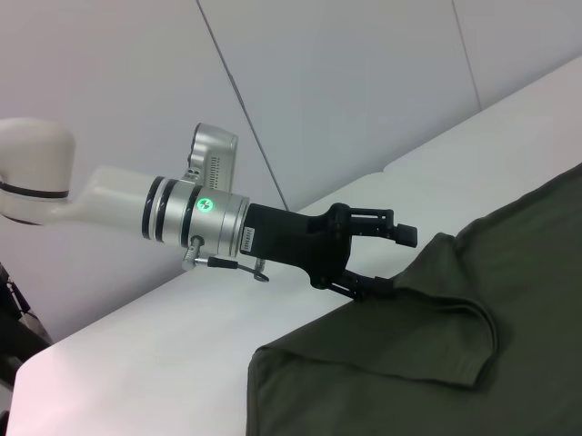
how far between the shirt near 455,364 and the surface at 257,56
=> Approx. 561 mm
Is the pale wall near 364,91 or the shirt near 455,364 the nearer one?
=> The shirt
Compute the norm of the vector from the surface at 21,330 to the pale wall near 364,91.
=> Approx. 1833 mm
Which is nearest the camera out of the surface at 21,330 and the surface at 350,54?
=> The surface at 350,54
